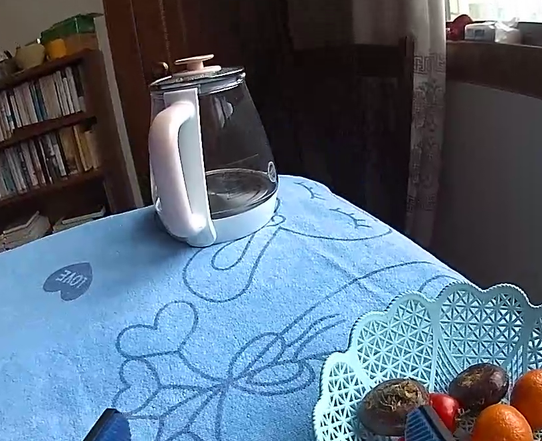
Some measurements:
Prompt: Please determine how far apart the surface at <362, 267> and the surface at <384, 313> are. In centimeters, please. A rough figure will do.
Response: 13

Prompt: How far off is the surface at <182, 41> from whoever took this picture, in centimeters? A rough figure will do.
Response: 172

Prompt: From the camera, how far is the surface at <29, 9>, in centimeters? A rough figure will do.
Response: 145

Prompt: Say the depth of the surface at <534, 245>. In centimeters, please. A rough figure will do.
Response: 79

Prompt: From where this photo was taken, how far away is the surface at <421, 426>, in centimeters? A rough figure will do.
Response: 10

